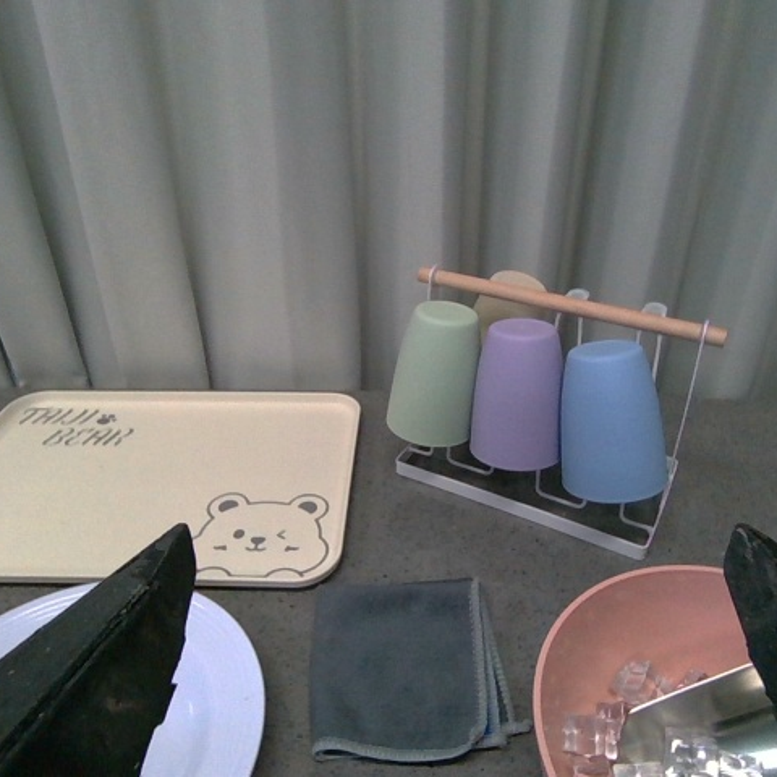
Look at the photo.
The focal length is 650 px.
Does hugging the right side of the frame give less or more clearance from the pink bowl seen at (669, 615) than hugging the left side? less
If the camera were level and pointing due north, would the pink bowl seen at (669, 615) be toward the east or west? east
